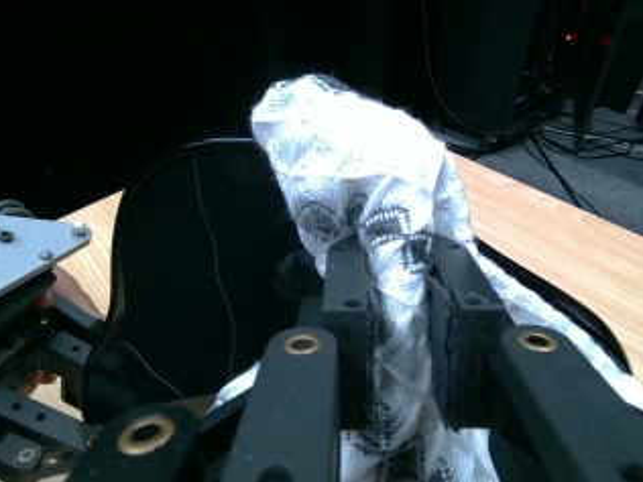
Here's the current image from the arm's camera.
Estimate how far point (x=489, y=33) lies from the cloth seen at (x=365, y=169) in the physical scene. Tell me briefly. Close to 1568 millimetres.
Which lies at a shorter distance from the camera: point (x=47, y=438) or point (x=489, y=33)? Tell me briefly. That's point (x=47, y=438).
Range to the cloth seen at (x=365, y=169)? Tell me briefly. Approximately 90 millimetres.
Is the distance from the camera to point (x=401, y=287) greater than the distance to point (x=289, y=64)? nope
